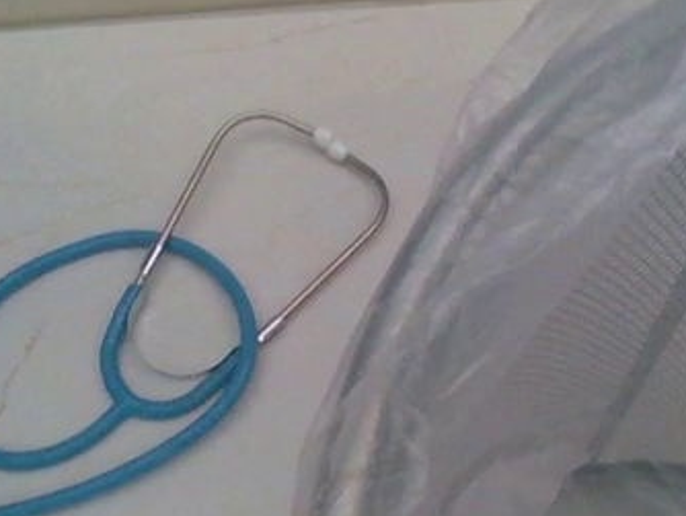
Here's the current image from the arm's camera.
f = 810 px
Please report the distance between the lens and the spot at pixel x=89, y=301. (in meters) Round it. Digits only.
0.44
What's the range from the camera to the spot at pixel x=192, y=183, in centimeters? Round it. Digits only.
47
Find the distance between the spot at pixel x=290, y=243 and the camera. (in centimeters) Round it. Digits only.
45
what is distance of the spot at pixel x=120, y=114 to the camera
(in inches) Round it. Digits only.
20
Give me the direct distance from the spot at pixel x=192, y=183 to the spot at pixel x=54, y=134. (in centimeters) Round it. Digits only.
10
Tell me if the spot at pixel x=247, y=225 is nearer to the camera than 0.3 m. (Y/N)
N
